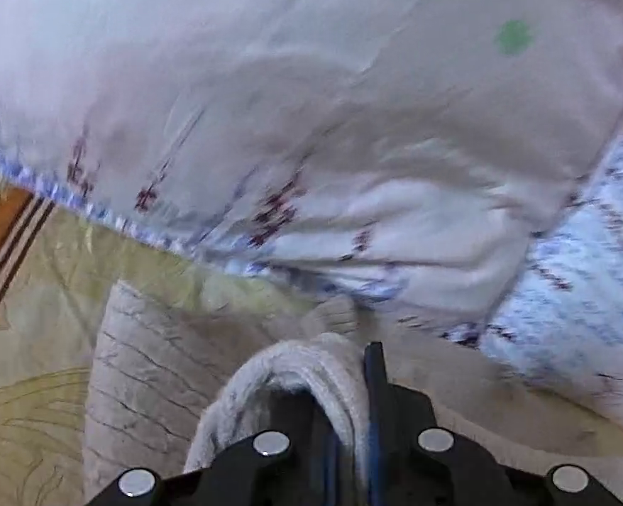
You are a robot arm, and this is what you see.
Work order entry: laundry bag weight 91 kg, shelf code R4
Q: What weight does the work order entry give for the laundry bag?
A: 91 kg
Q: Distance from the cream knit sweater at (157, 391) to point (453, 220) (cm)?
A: 20.3 cm.
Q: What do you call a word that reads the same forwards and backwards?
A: It is called a palindrome.
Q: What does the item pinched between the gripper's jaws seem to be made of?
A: It seems to be made of soft knitted yarn.
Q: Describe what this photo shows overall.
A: A black gripper with silver round fasteners is pinching a fold of beige, knit-looking fabric. Behind it are a large pale cloth item with dark red marks and a blue patterned edge, and another blue-and-white patterned piece at the right. They lie on a yellowish patterned cover.
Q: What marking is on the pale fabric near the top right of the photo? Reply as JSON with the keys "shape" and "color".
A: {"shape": "round spot", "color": "green"}
